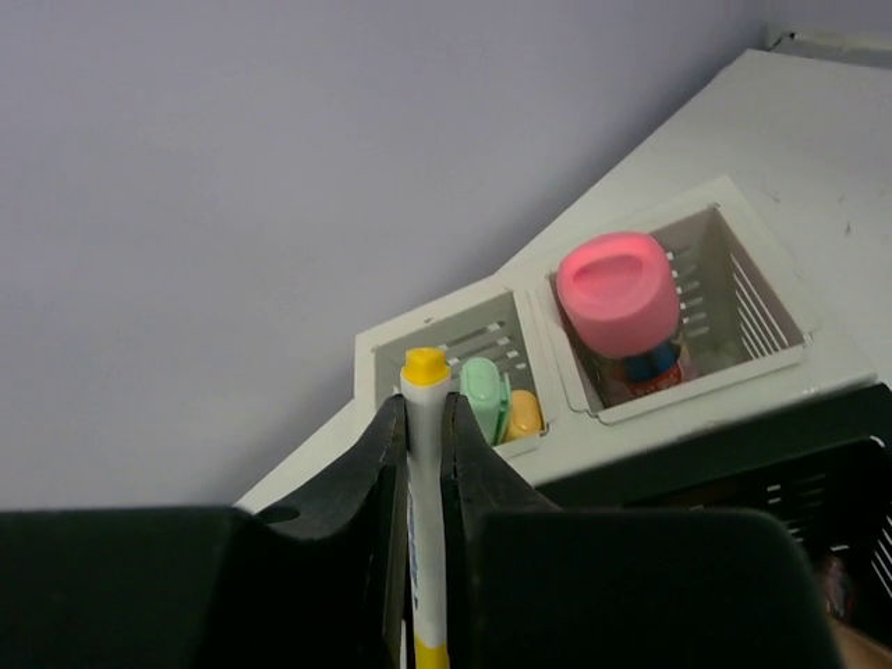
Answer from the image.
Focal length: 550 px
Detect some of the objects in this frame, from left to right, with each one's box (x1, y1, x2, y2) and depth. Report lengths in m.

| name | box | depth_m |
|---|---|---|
| white plastic basket | [354, 178, 875, 485] | 0.218 |
| black plastic basket | [542, 386, 892, 645] | 0.163 |
| pink bottle | [556, 233, 694, 406] | 0.195 |

